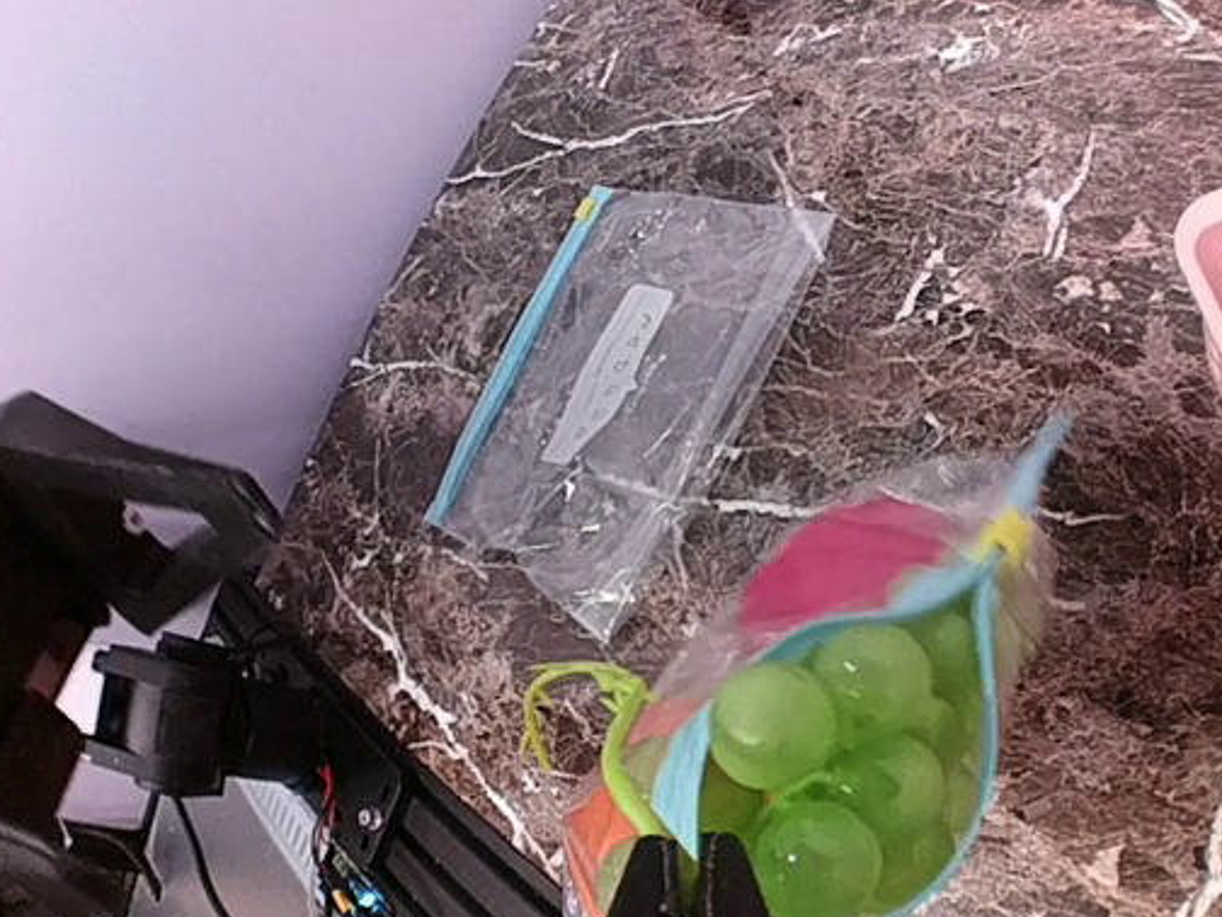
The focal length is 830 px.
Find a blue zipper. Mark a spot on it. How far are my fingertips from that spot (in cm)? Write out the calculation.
Where the fingertips would meet: at (688, 869), depth ≈ 9.4 cm
Blue zipper: at (539, 311), depth ≈ 48.4 cm
Ahead = object depth − fingertip depth = 48.4 − 9.4 = 39.0 cm
Right of the fingertips ≈ -8.7 cm
Down from the fingertips ≈ -13.3 cm
Distance = √(ahead² + right² + down²) = √(39.0² + (-8.7)² + (-13.3)²) = 42.1 cm
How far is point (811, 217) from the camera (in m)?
0.400
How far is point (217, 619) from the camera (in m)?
0.599
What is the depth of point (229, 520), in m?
0.141
